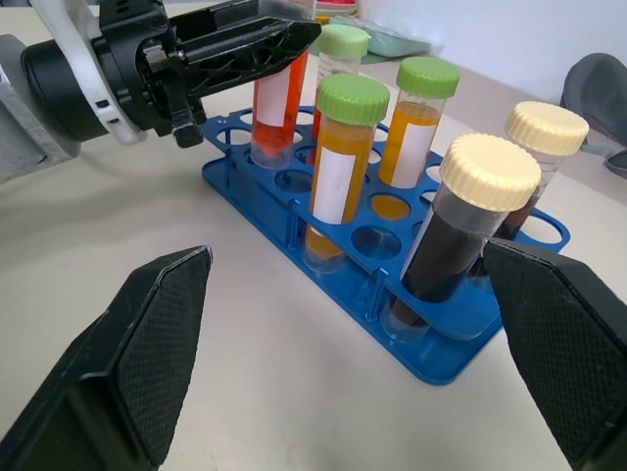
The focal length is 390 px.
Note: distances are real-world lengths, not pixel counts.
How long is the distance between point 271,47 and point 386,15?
0.599m

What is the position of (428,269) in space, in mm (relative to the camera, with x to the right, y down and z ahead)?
(55, 17, 175)

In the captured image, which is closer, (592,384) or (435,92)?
(592,384)

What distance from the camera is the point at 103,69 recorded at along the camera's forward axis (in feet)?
0.558

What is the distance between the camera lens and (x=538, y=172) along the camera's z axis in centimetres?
13.9

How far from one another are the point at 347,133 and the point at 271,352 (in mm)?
117

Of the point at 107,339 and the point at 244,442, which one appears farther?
the point at 244,442

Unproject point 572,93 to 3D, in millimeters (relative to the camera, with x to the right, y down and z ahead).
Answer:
(330, -172, 476)

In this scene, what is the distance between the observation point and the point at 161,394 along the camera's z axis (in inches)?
2.72

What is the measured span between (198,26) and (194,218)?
0.412 ft

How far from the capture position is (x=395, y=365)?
20.5cm

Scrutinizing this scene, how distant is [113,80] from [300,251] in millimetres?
142

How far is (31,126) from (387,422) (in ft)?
0.689

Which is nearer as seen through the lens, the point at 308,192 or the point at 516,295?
the point at 516,295

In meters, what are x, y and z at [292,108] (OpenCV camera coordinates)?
(-0.010, -0.078, 0.243)

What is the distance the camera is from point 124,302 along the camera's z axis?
0.066 m

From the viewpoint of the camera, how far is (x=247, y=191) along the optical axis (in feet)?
0.890

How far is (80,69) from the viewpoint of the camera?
0.164m

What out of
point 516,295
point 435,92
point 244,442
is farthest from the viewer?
point 435,92

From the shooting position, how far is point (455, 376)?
198 millimetres

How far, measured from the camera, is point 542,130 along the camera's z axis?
17.6cm

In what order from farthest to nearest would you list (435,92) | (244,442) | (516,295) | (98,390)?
1. (435,92)
2. (244,442)
3. (516,295)
4. (98,390)

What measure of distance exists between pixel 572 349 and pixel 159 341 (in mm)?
73
